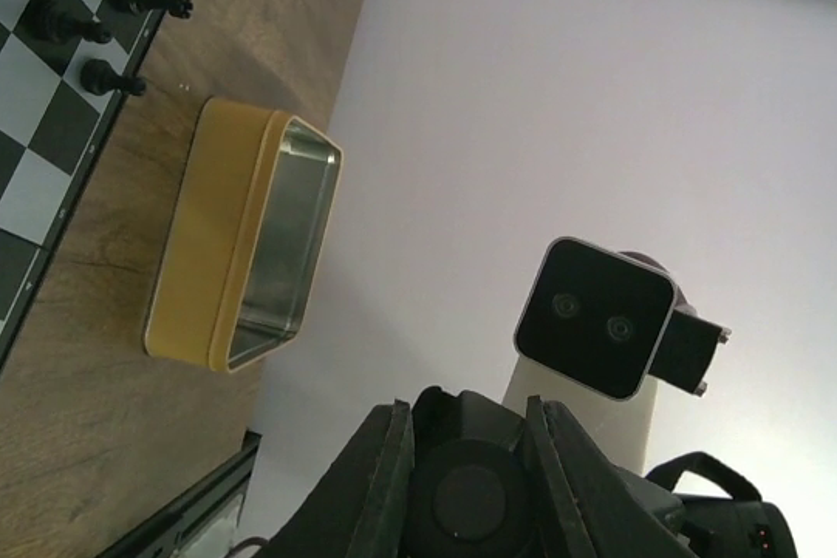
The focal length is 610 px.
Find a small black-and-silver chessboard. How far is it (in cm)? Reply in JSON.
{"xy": [34, 125], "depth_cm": 23.5}
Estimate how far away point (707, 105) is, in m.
0.78
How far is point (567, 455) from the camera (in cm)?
7.1
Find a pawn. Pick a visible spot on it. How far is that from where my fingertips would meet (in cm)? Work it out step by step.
Where the fingertips would meet: pixel (469, 436), depth ≈ 9.5 cm
Pawn: pixel (99, 79), depth ≈ 25.8 cm
Ahead = object depth - fingertip depth = 25.8 - 9.5 = 16.3 cm
Right of the fingertips ≈ -15.8 cm
Down from the fingertips ≈ -9.3 cm
Distance = sqrt(ahead^2 + right^2 + down^2) = sqrt(16.3^2 + (-15.8)^2 + (-9.3)^2) = 24.5 cm
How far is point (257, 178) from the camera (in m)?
0.40
